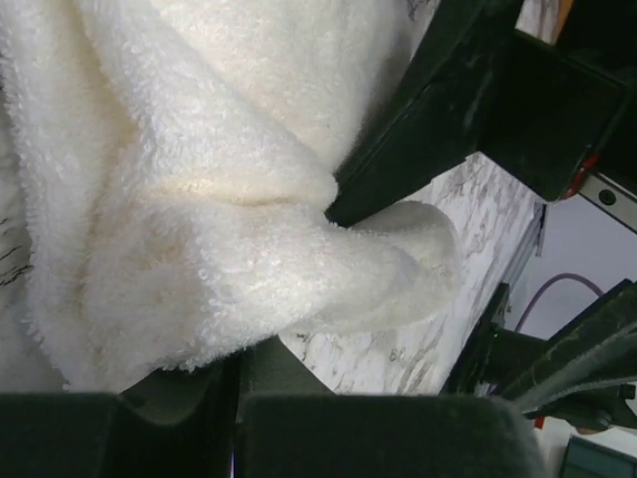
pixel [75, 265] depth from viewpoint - 0.094 metres.
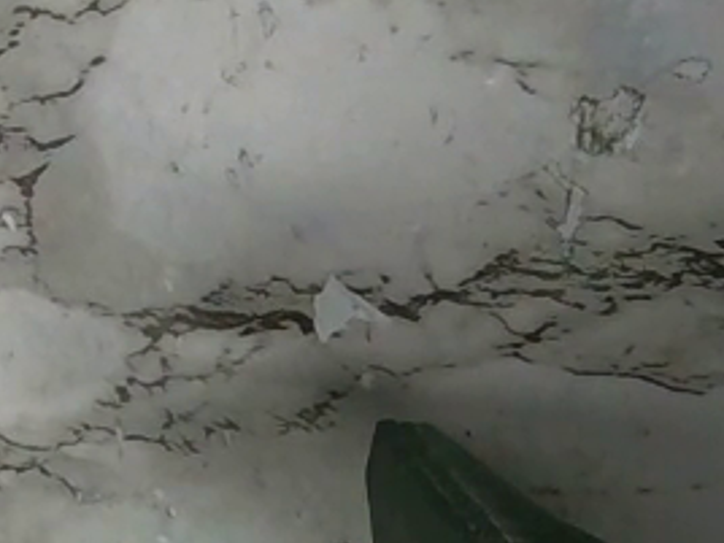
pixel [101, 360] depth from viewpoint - 0.177 metres.
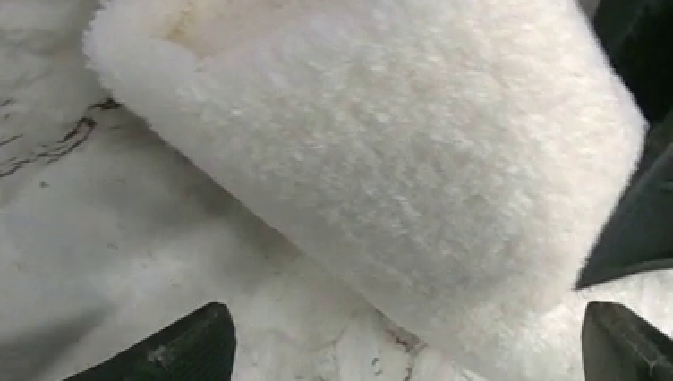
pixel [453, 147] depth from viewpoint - 0.136 metres.
